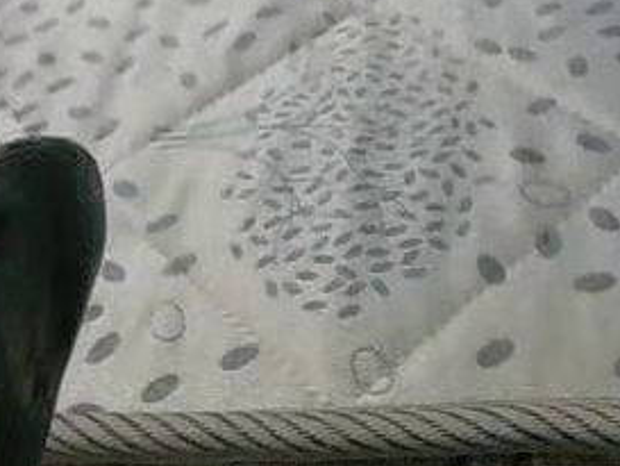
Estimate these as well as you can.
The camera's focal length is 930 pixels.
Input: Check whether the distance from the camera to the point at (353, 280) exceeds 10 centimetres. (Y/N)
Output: Y
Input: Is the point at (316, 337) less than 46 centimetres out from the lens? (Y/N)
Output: Y
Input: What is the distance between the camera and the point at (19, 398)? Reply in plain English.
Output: From the lens, the point at (19, 398) is about 8.1 centimetres away.
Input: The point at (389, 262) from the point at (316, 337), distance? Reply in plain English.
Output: As the crow flies, the point at (389, 262) to the point at (316, 337) is 2.4 centimetres.
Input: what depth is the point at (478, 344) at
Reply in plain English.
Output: The point at (478, 344) lies at roughly 19.0 centimetres from the camera.
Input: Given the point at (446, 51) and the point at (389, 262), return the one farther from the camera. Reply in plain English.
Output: For the point at (446, 51) versus the point at (389, 262), the deeper object is the point at (446, 51).
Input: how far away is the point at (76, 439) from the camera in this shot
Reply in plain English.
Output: From the viewpoint of this photo, the point at (76, 439) is 19.3 centimetres away.
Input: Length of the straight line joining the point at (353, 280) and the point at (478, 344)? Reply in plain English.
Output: Measured point to point, the point at (353, 280) and the point at (478, 344) are 3.1 centimetres apart.
